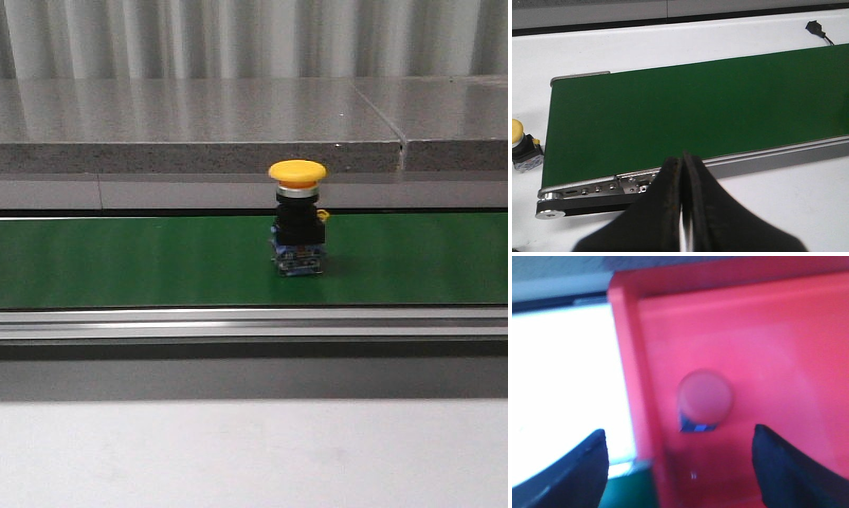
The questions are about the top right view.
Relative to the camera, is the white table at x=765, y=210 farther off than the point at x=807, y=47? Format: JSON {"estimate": false}
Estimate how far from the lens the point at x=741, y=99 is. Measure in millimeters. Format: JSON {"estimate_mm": 341}
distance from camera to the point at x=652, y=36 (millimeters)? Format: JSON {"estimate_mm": 514}
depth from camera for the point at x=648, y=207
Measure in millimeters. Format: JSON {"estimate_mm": 67}
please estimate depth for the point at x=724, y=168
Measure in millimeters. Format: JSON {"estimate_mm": 364}
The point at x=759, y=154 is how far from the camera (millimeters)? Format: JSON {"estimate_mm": 309}
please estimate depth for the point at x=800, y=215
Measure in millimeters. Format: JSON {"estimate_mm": 330}
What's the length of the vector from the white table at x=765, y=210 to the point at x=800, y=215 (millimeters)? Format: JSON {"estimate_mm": 44}
